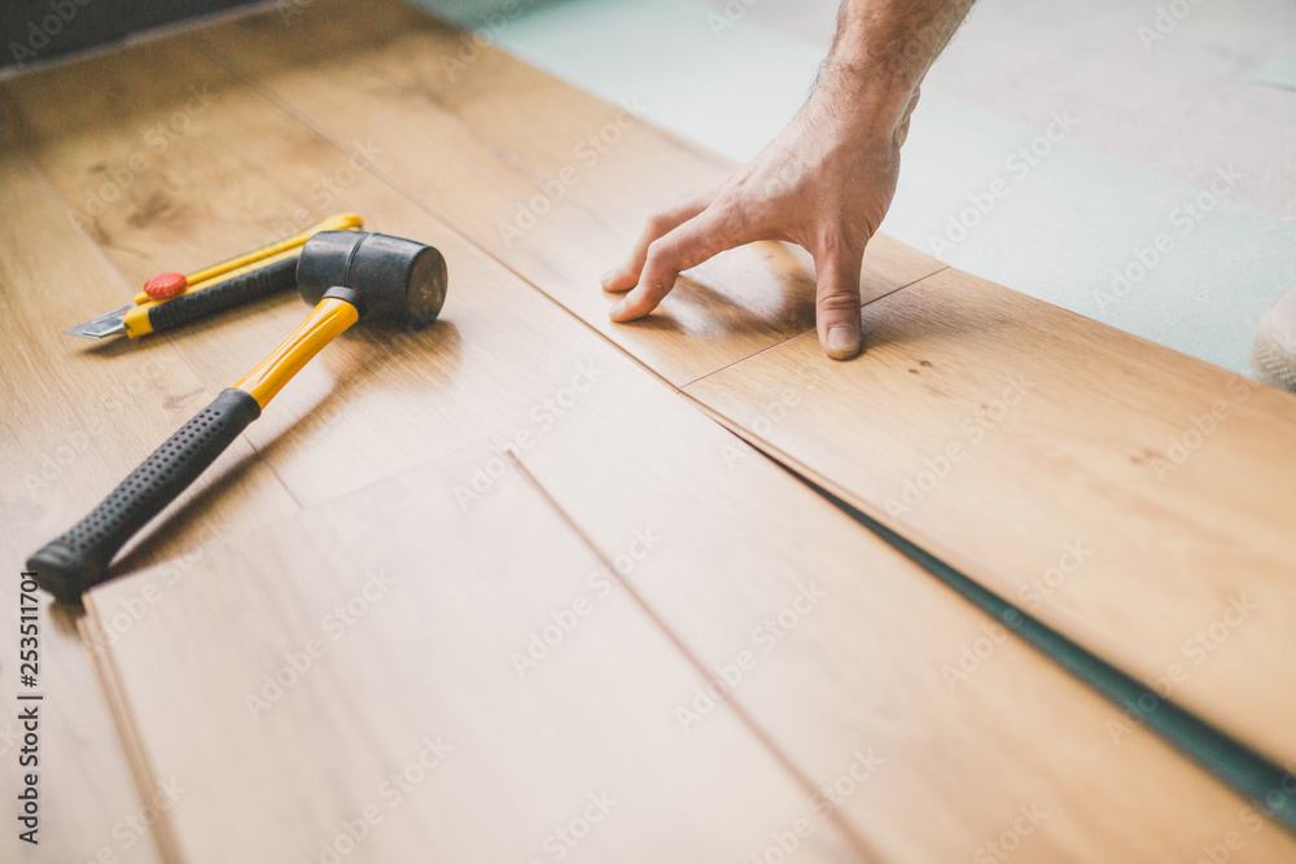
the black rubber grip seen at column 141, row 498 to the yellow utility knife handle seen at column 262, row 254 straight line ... 247 millimeters.
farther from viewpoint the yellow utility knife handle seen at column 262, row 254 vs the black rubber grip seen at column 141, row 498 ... The yellow utility knife handle.
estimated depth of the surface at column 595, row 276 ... 744 millimeters.
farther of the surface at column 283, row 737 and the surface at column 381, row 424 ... The surface at column 381, row 424.
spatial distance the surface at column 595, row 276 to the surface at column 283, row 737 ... 379 millimeters.
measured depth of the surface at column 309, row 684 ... 485 millimeters.
